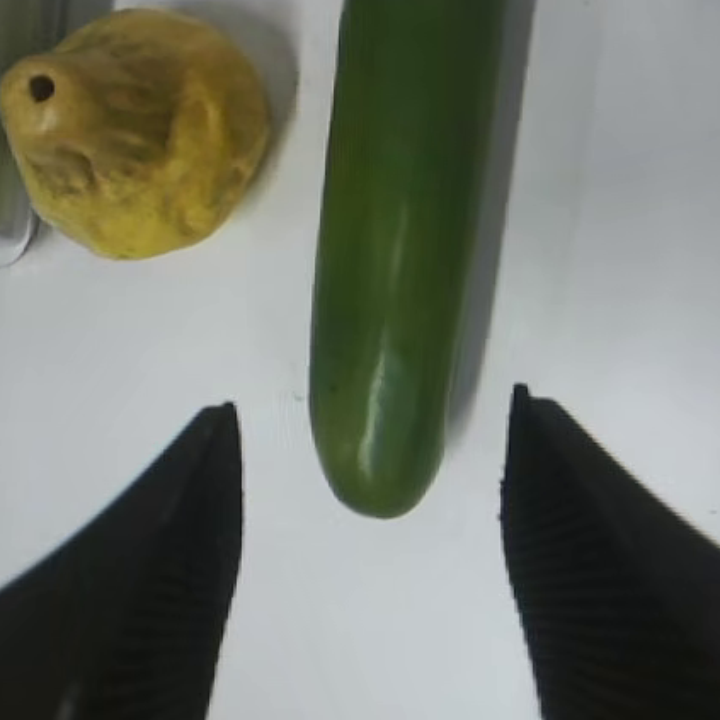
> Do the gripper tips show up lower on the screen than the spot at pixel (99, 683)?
No.
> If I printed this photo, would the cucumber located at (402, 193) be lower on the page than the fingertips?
No.
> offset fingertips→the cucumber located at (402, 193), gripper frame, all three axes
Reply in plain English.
Approximately 9 mm to the right, 9 mm up and 94 mm forward.
